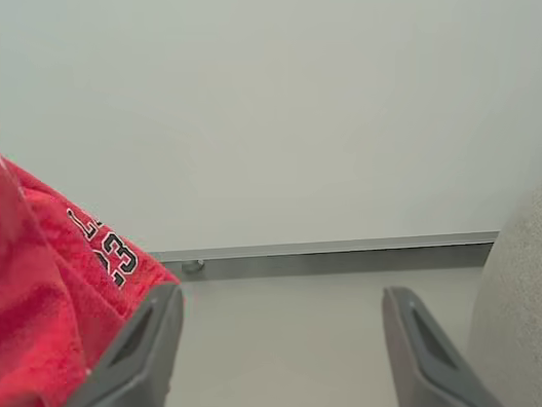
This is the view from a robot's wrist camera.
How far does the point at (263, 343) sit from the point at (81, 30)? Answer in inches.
18.2
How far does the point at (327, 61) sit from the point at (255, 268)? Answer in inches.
14.7
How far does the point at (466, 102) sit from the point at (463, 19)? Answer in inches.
3.8
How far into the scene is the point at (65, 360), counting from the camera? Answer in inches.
7.8
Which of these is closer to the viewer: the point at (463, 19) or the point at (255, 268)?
point at (463, 19)
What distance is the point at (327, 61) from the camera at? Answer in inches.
24.1
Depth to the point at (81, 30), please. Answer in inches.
24.1
